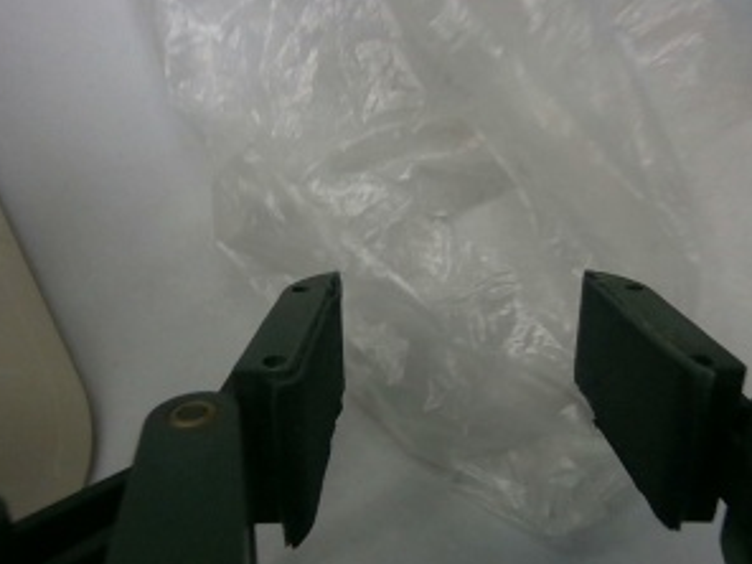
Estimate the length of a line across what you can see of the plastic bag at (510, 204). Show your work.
True span ≈ 10.6 cm
Opposite edges: (257, 286), (668, 154)
Span in pixels = √((668 − 257)² + (286 − 154)²) = 432 px
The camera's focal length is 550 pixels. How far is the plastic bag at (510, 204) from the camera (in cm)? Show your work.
Distance = focal length × true span ÷ span in pixels = 550 × 10.6 ÷ 432 = 13.5 cm
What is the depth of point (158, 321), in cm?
13.7
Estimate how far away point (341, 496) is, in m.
0.13
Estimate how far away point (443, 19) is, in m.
0.14
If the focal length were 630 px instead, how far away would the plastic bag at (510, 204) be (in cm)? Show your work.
Distance = focal length × true span ÷ span in pixels = 630 × 10.6 ÷ 432 = 15.5 cm
